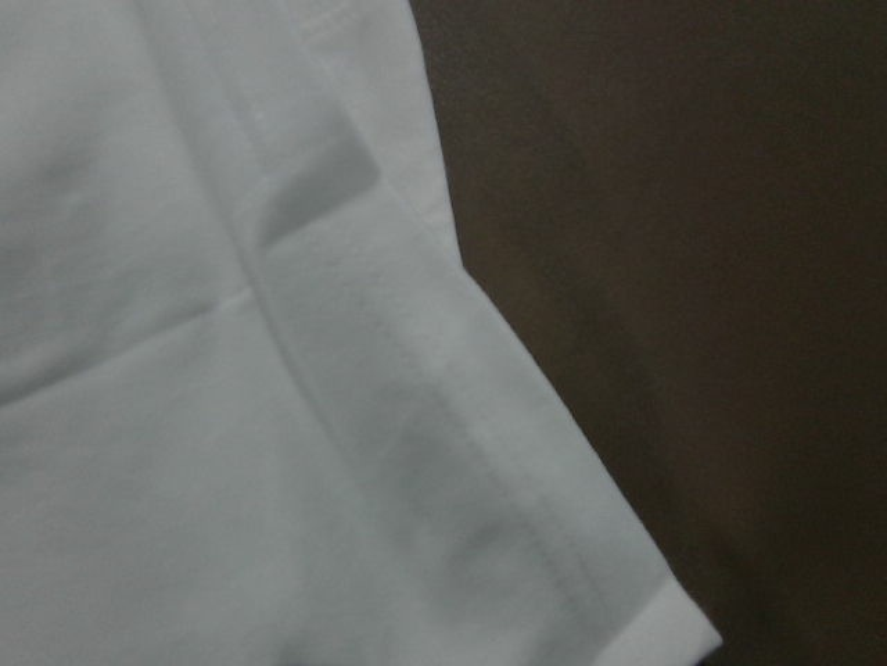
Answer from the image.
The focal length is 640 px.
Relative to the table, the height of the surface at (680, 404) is 0 mm.
